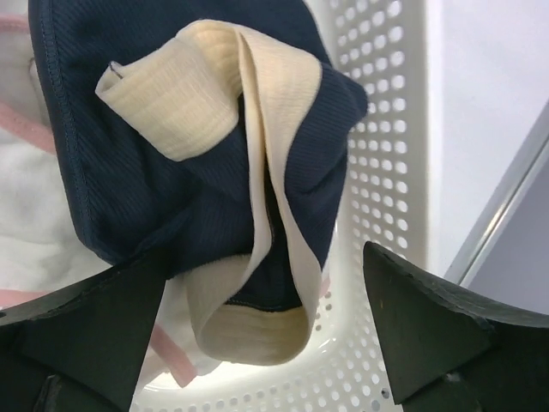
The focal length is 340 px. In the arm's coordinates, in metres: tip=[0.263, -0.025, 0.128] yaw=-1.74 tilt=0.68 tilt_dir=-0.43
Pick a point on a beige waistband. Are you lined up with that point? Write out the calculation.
Beige waistband: pixel (187, 122)
Spot straight below the gripper: (264, 252)
Error right in the image ≈ -0.029 m
Error up in the image ≈ 0.055 m
Image right, in the arm's axes = (cos(yaw), sin(yaw)) = (cos(-1.74), sin(-1.74)) = (-0.168, -0.986)
Image up, in the arm's axes = (-sin(yaw), cos(yaw)) = (0.986, -0.168)
Move = error right * image right + error up * image up = -0.029 * (-0.168, -0.986) + 0.055 * (0.986, -0.168) = (0.059, 0.019) m
Goal = tip + move = (0.263, -0.025) + (0.059, 0.019) = (0.322, -0.006) m
Length of the move = sqrt(0.059^2 + 0.019^2) = 0.062 m
Lined up (within 0.02 m)? 0.062 >= 0.02, so no
